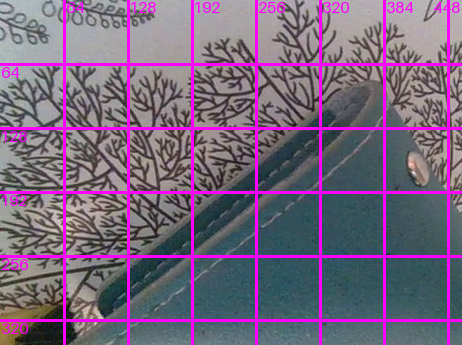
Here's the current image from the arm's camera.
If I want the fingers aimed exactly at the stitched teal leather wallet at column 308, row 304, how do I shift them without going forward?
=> 0.2cm right / 1.2cm up
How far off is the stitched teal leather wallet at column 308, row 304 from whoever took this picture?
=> About 8.3cm
